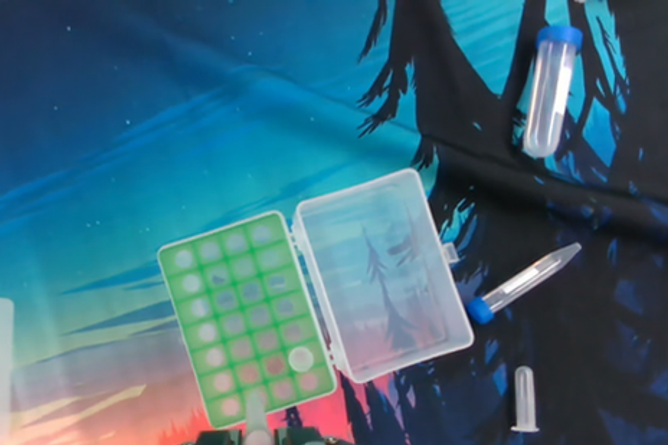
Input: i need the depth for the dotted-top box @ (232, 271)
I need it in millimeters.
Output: Looks like 422 mm.
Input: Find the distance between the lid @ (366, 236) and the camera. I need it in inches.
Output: Roughly 21.8 in.
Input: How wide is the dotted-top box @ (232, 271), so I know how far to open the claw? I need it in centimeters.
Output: I'd say 8.4 cm.
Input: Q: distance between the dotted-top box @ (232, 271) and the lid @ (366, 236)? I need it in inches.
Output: Roughly 6.8 in.
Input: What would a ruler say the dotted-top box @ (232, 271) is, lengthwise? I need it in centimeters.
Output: Approximately 12.1 cm.
